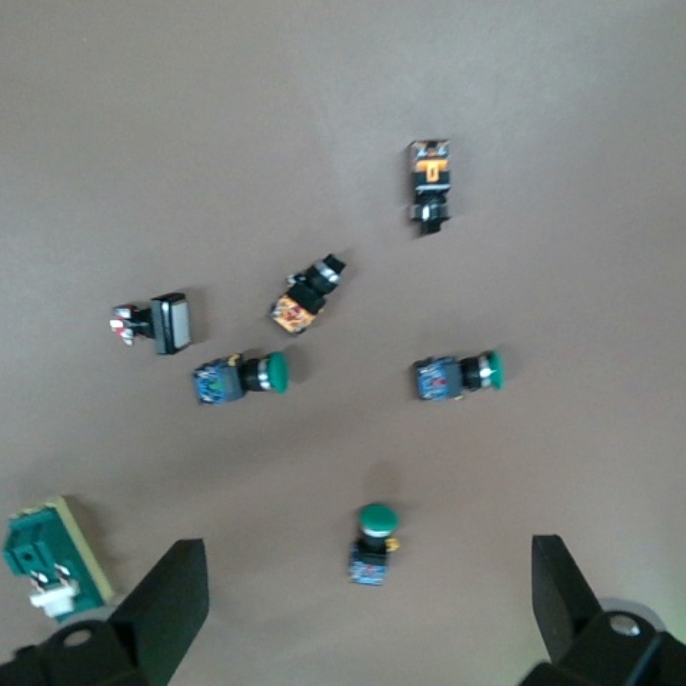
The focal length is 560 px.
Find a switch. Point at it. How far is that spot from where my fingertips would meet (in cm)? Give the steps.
Where the fingertips would meet: pixel (370, 546), depth: about 16.4 cm
Switch: pixel (46, 558), depth: about 50.3 cm
Ahead = object depth - fingertip depth = 50.3 - 16.4 = 33.9 cm
Right of the fingertips: about -32.0 cm
Down from the fingertips: about 13.6 cm
Total distance = sqrt(ahead^2 + right^2 + down^2) = sqrt(33.9^2 + (-32.0)^2 + 13.6^2) = 48.6 cm
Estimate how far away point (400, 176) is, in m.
0.486
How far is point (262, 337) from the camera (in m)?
0.514
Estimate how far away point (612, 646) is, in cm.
9.8
